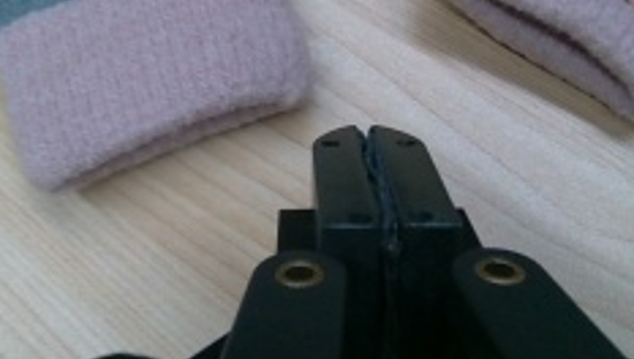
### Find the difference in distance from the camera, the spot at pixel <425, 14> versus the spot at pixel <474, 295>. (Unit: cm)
10.7 cm.

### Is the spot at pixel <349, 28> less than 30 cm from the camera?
Yes.

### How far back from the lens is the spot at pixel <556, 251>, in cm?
15.6 cm.

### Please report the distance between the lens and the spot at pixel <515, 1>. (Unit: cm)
15.4 cm.

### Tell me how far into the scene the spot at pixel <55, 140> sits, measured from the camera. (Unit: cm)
15.4 cm.

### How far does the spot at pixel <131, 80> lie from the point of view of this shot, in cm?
15.7 cm.

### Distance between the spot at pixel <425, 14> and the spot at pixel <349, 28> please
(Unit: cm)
2.3 cm.

